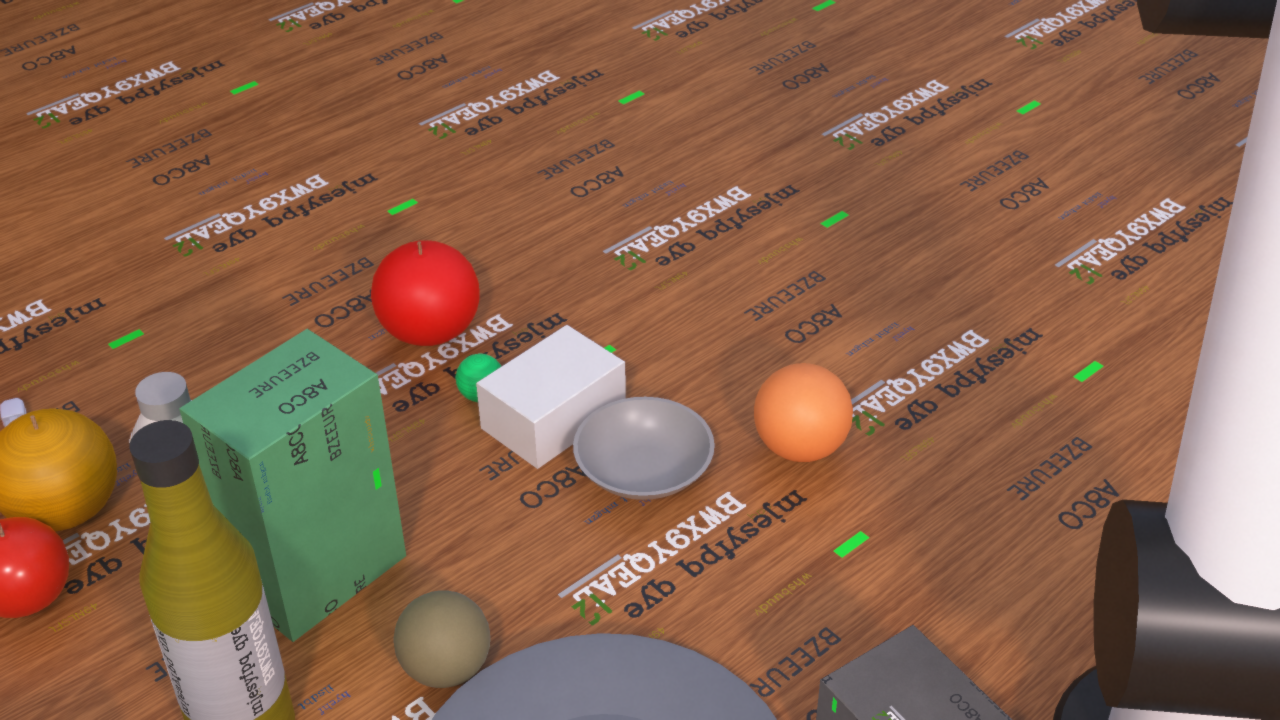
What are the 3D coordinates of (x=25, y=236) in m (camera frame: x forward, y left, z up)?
(1.288, 0.498, 0.100)

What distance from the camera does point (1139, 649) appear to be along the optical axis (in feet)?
2.446

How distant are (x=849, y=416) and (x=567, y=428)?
19.1 cm

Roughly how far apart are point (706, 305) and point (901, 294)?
15.1cm

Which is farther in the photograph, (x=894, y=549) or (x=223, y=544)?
(x=894, y=549)

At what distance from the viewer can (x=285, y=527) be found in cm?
91.7

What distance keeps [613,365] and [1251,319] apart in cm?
50.0

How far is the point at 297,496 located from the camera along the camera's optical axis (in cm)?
91.3

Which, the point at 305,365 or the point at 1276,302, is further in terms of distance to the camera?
the point at 305,365

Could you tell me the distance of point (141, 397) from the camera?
0.952 m

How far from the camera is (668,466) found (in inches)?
42.43

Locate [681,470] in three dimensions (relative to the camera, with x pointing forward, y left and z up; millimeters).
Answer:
(1074, -28, -75)

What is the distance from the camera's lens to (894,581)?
1004 millimetres

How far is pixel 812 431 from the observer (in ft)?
3.420

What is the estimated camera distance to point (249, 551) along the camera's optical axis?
0.836 m

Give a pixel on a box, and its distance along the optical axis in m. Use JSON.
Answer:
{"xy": [549, 394], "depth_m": 1.074}

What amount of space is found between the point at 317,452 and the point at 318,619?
5.10 inches

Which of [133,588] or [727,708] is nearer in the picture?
[727,708]
